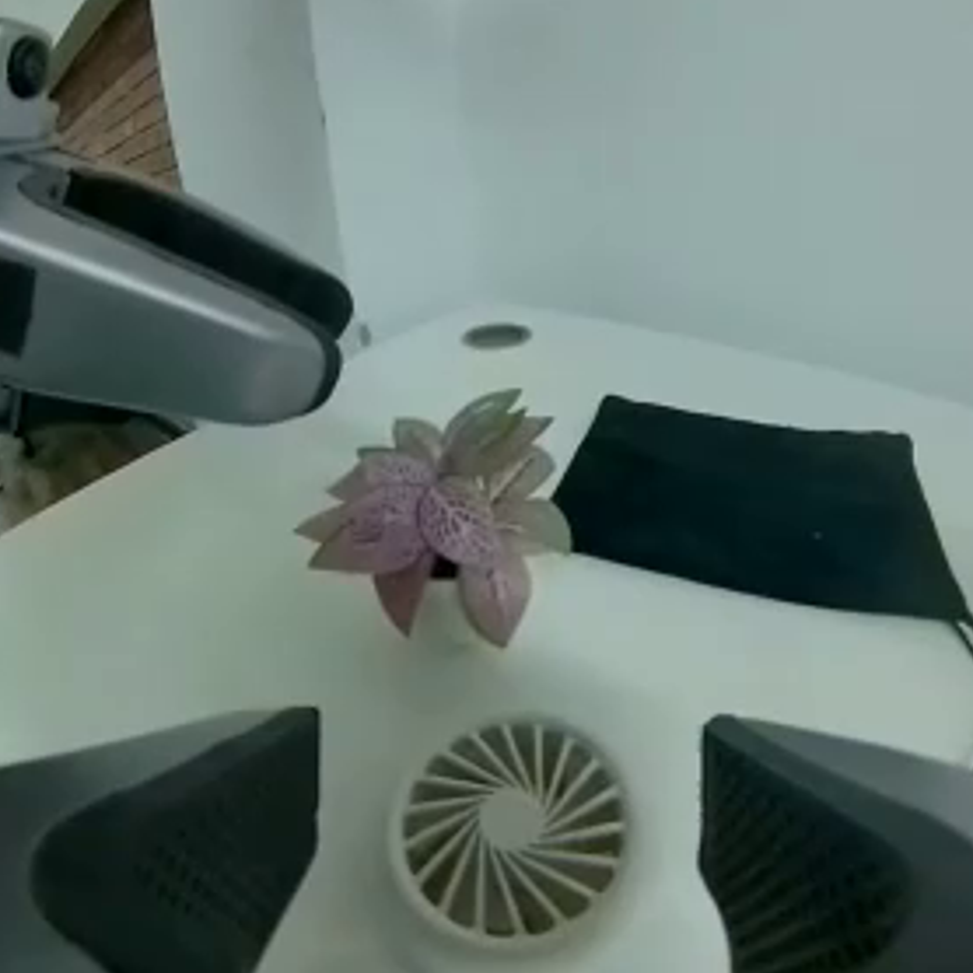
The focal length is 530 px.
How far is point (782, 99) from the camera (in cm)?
38.2
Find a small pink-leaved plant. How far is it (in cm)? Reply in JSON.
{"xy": [439, 495], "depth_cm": 16.3}
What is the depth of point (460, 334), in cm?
51.8
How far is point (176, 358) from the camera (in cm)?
8.5
